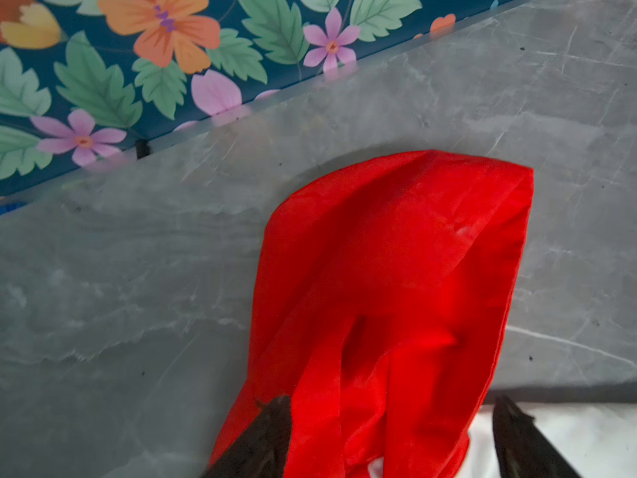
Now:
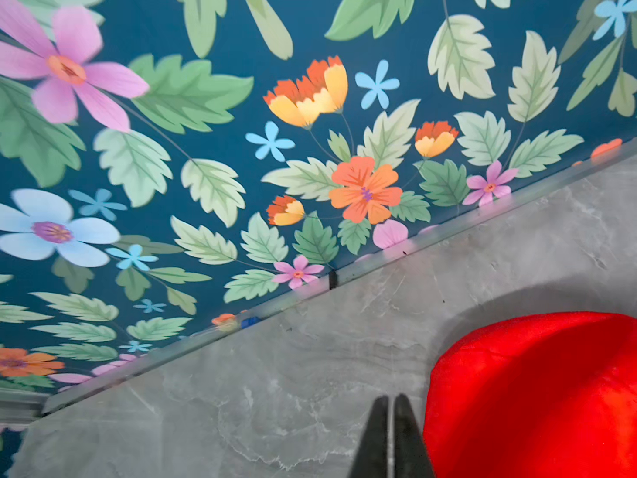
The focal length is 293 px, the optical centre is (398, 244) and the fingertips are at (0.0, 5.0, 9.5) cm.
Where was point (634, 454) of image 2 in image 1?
[424, 247]
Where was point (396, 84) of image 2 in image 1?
out of view
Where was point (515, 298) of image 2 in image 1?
[351, 156]
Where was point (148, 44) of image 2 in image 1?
out of view
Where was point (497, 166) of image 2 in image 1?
[336, 17]
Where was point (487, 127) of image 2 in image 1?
out of view
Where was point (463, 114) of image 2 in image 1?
out of view
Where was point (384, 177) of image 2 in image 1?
out of view
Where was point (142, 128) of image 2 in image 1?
out of view
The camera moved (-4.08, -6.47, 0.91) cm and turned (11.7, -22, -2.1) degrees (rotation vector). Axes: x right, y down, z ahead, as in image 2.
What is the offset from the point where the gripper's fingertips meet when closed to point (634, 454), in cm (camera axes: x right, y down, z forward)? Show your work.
In image 1: (424, 247)
Lens distortion: small, but non-square pixels can throw off triangulation
Depth ≈ 14.4 cm
Right of the camera ≈ 11.7 cm
Down from the camera ≈ 9.7 cm
Offset = (right, down, depth) - fingertips = (11.7, 9.7, 14.4) - (0.0, 5.0, 9.5) = (11.7, 4.7, 4.9) cm
Would closing now pinch that exact spot? no
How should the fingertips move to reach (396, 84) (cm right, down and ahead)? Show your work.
In image 1: out of view, so can't triangulate
Depth ≈ 22.7 cm
Right of the camera ≈ -0.2 cm
Down from the camera ≈ -11.6 cm
Offset = (right, down, depth) - fingertips = (-0.2, -11.6, 22.7) - (0.0, 5.0, 9.5) = (-0.2, -16.6, 13.2) cm
Would closing now pinch that exact spot? no
